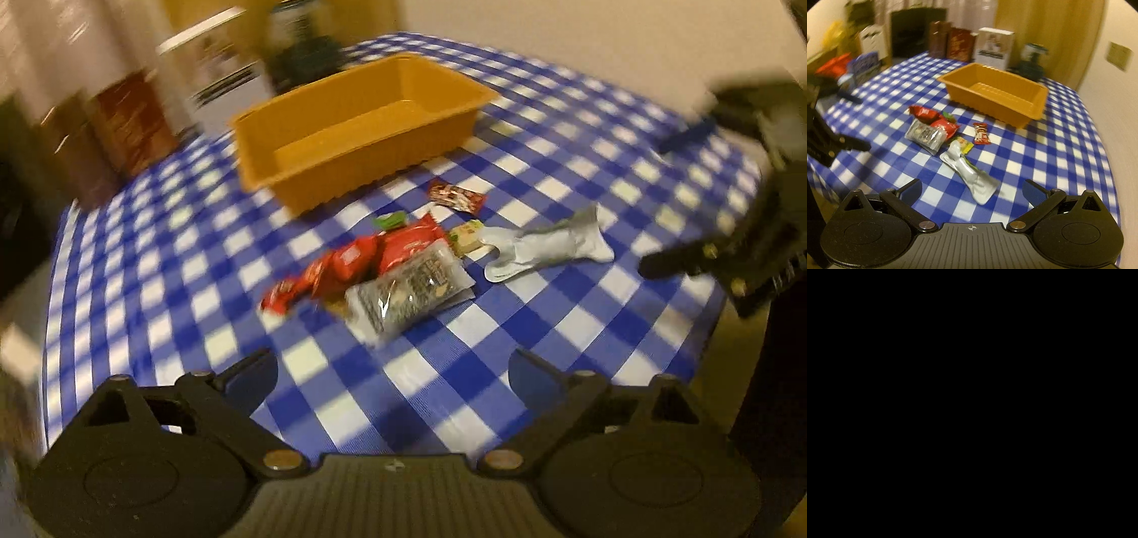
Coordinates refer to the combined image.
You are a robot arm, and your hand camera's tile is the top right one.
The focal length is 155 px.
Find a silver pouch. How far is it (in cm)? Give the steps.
Pixel: (972, 176)
Edge pixels: (947, 150), (991, 196)
Size in pixels = sqrt((991 - 947)**2 + (196 - 150)**2) = 64 px
Actual size ~ 10.6 cm
Depth = focal length * actual size / size in pixels = 155 * 10.6 / 64 = 25.7 cm
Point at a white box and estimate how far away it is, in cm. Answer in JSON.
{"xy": [994, 47], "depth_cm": 53.5}
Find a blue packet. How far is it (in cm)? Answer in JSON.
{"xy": [865, 66], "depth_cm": 72.1}
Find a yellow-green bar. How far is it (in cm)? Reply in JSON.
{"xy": [964, 145], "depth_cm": 29.0}
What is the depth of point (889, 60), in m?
1.33
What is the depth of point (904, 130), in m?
0.31
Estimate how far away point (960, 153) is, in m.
0.26
